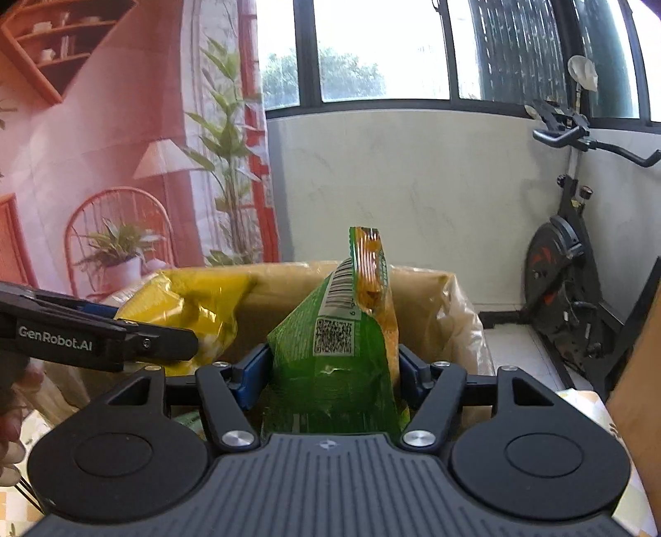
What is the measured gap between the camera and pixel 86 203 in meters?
0.71

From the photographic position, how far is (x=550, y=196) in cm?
112.6

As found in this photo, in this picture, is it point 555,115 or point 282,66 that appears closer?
point 555,115

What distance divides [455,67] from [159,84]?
1.29 metres

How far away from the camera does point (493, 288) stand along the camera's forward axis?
1.39m

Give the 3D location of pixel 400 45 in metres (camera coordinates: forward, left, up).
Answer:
(1.171, -0.363, 1.129)

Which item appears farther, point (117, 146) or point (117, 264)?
point (117, 264)

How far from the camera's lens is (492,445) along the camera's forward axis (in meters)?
0.05

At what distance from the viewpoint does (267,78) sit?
138.7 centimetres

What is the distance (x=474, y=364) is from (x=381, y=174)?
1.30 metres

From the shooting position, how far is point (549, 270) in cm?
96.2

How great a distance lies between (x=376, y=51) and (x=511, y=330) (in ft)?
4.88

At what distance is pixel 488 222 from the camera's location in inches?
50.12

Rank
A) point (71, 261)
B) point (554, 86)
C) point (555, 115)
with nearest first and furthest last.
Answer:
point (71, 261)
point (555, 115)
point (554, 86)

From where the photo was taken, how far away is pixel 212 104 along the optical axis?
0.96 metres

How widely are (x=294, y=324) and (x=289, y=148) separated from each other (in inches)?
55.44

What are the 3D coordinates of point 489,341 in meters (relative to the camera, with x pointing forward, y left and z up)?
(1.186, -0.705, -0.289)

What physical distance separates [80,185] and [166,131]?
13.61 inches

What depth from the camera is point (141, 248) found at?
89.0 centimetres

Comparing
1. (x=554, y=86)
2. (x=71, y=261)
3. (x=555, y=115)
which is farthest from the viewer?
(x=554, y=86)

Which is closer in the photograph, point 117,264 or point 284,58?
point 117,264

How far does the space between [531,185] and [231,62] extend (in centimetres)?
138.8

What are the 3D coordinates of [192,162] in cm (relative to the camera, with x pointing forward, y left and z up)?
(97.1, 47.9, 40.1)
